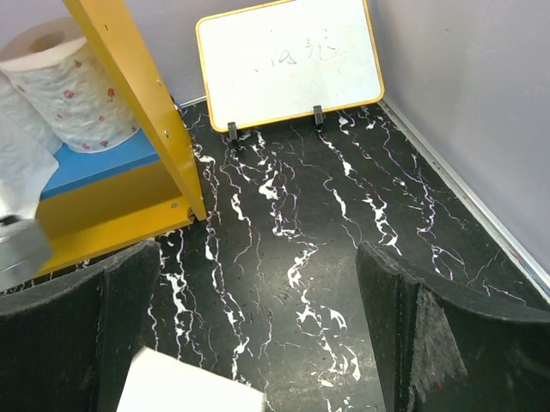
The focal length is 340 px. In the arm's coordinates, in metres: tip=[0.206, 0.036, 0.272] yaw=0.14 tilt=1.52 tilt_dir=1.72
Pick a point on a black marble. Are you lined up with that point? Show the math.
Black marble: at (256, 305)
Where the gripper would land if lowered straight down: (312, 369)
Error right in the image ≈ -0.062 m
Error up in the image ≈ 0.076 m
Image right, in the arm's axes = (cos(yaw), sin(yaw)) = (cos(0.14), sin(0.14)) = (0.990, 0.140)
Image up, in the arm's axes = (-sin(yaw), cos(yaw)) = (-0.140, 0.990)
Move = error right × image right + error up × image up = -0.062 × (0.990, 0.140) + 0.076 × (-0.140, 0.990) = (-0.072, 0.067) m
Target = tip + move = (0.206, 0.036) + (-0.072, 0.067) = (0.134, 0.103) m
Length of the move = √((-0.072)² + 0.067²) = 0.098 m
Lined up (within 0.02 m)? 0.098 ≥ 0.02, so no
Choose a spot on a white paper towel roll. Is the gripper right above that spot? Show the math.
White paper towel roll: at (48, 62)
Where the gripper would land if lowered straight down: (312, 369)
Error right in the image ≈ -0.211 m
Error up in the image ≈ 0.235 m
Image right, in the arm's axes = (cos(yaw), sin(yaw)) = (cos(0.14), sin(0.14)) = (0.990, 0.140)
Image up, in the arm's axes = (-sin(yaw), cos(yaw)) = (-0.140, 0.990)
Move = error right × image right + error up × image up = -0.211 × (0.990, 0.140) + 0.235 × (-0.140, 0.990) = (-0.242, 0.203) m
Target = tip + move = (0.206, 0.036) + (-0.242, 0.203) = (-0.036, 0.239) m
Length of the move = √((-0.242)² + 0.203²) = 0.316 m
Lined up (within 0.02 m)? 0.316 ≥ 0.02, so no
